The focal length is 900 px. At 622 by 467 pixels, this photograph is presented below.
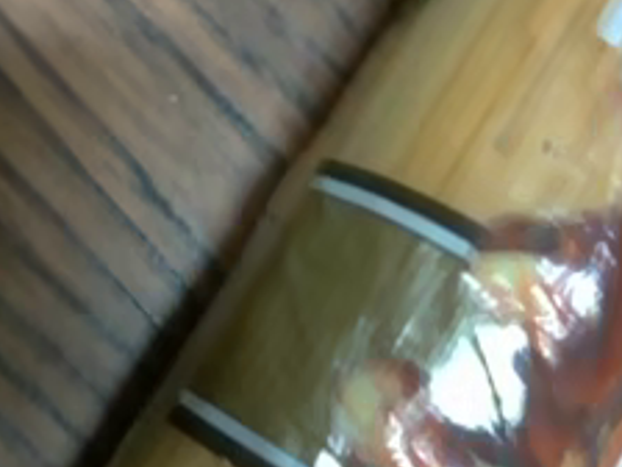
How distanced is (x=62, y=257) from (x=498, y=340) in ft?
0.17

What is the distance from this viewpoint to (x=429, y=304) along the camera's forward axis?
0.09m

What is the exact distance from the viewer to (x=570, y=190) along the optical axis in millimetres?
89

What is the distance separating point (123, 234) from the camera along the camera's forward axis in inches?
4.23

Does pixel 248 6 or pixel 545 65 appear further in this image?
pixel 248 6

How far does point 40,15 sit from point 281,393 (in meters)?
0.05

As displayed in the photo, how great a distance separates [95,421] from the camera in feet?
0.35

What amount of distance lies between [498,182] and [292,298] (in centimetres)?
2.3

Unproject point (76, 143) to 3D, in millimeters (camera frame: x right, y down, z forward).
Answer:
(-28, -11, 106)

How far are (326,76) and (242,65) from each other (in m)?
0.01

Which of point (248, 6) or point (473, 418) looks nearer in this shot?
point (473, 418)

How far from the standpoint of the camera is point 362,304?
8.8 centimetres

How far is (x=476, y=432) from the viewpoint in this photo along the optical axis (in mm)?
83

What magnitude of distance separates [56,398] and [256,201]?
3.4cm

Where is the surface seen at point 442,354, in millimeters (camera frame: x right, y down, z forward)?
(12, 11, 85)

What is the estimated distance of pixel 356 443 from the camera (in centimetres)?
8.3

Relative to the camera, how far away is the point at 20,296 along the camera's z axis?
0.339 feet

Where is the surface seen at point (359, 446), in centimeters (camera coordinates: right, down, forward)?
(0.4, 2.0, 8.3)

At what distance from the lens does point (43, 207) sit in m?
0.10
